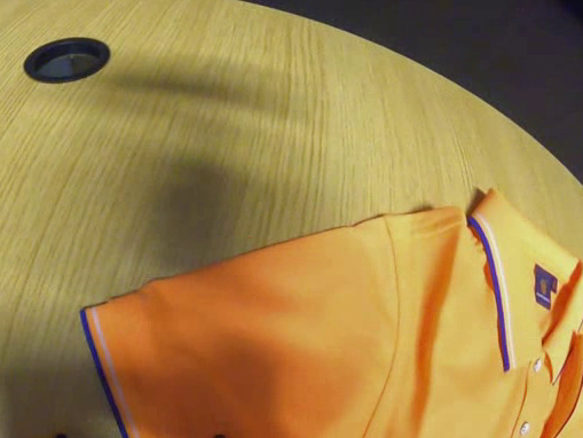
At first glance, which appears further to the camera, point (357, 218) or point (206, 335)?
point (357, 218)

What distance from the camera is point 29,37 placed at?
17.5 centimetres

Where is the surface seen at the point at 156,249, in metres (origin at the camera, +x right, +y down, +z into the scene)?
(-0.054, 0.013, 0.138)

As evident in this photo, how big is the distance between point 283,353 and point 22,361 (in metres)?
0.10

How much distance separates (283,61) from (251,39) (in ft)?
0.10

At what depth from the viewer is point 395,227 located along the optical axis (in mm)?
185

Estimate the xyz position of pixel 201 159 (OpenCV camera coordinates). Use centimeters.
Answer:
(-4.0, -3.1, 16.5)

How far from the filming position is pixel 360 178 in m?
0.20

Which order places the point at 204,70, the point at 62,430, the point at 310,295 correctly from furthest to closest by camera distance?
the point at 204,70
the point at 310,295
the point at 62,430

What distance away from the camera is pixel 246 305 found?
0.465ft

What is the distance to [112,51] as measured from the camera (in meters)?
0.19

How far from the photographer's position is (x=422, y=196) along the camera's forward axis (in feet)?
0.69

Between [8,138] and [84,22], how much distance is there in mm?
127

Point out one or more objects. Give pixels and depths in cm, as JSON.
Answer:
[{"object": "sleeve", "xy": [235, 366], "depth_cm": 13.0}]

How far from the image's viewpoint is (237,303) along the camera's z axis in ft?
0.46

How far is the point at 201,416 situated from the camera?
0.381 ft

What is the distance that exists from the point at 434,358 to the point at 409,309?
3.0cm

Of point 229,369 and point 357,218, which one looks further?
point 357,218
